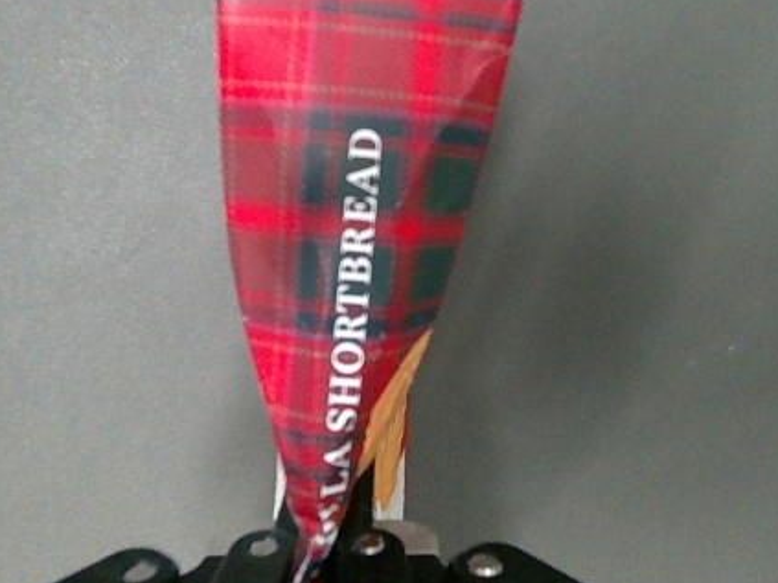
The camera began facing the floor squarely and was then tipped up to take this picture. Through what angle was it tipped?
16°
